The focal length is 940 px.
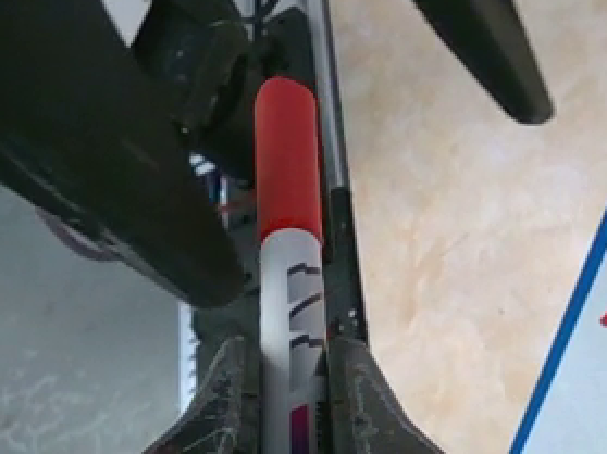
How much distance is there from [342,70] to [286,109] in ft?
1.402

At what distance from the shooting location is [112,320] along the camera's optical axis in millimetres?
637

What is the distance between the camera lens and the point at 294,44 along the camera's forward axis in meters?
0.622

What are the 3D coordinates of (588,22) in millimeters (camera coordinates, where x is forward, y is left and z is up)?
(492, -151, 108)

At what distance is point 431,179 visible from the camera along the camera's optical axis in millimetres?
520

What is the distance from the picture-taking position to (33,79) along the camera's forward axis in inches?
5.54

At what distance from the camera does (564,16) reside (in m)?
0.505

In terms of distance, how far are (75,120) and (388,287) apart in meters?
0.378

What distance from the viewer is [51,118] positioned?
13.9 cm

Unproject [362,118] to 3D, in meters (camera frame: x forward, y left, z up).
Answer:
(0.571, -0.036, 0.066)

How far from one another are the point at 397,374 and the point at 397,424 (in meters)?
0.388

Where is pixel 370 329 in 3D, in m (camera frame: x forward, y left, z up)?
(0.507, -0.037, -0.055)

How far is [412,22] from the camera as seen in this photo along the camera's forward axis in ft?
1.889

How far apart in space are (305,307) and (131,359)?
484mm

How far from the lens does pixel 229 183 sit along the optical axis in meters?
0.595

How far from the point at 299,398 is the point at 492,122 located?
40.4cm

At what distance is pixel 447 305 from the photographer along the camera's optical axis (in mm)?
481
